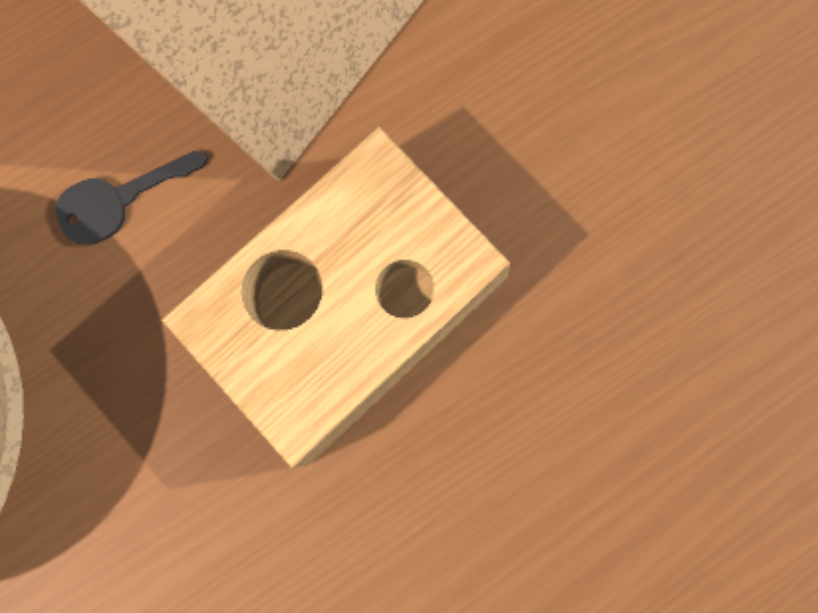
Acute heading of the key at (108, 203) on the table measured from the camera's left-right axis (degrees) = 26 degrees
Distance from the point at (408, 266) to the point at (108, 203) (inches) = 4 inches
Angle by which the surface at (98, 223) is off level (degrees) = 0 degrees
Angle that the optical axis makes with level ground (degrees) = 82 degrees
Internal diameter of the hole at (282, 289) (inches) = 1 inch
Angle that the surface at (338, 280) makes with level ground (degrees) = 0 degrees
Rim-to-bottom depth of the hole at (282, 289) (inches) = 1 inch
